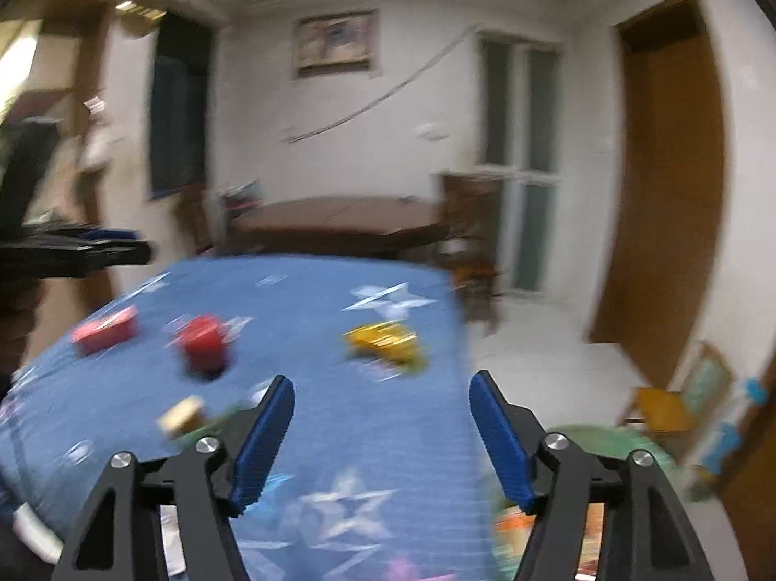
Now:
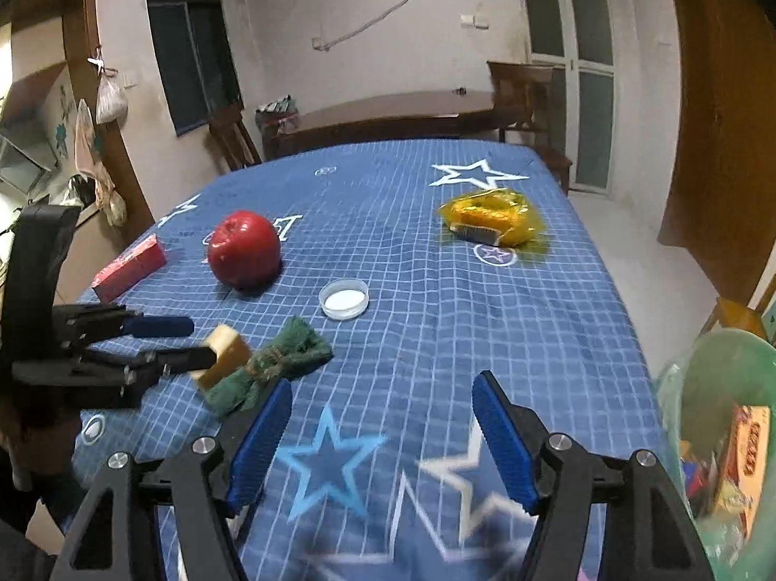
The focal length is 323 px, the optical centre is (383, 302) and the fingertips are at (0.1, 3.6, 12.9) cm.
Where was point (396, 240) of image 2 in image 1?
[311, 353]
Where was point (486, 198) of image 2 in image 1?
[379, 328]
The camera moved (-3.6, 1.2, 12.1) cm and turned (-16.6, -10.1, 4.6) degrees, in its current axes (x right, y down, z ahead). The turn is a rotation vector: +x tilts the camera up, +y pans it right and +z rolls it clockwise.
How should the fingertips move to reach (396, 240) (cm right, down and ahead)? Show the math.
In image 1: (311, 353)
Lens distortion: too large to triangulate
Depth: about 34.8 cm
Right of the camera = (x - centre x) * depth / focal length = (396 - 383) * 34.8 / 323 = 1.4 cm
Down from the camera = (y - centre y) * depth / focal length = (240 - 302) * 34.8 / 323 = -6.7 cm
Offset = (right, down, depth) - fingertips = (1.4, -6.7, 34.8) - (0.1, 3.6, 12.9) = (1.3, -10.3, 21.9) cm
Between the fingers? no
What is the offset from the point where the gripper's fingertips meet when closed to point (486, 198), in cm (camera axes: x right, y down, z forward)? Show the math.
In image 1: (379, 328)
Lens distortion: too large to triangulate
Depth: about 30.1 cm
Right of the camera: about 10.3 cm
Down from the camera: about -10.5 cm
Offset = (right, down, depth) - fingertips = (10.3, -10.5, 30.1) - (0.1, 3.6, 12.9) = (10.2, -14.1, 17.2) cm
Between the fingers? no
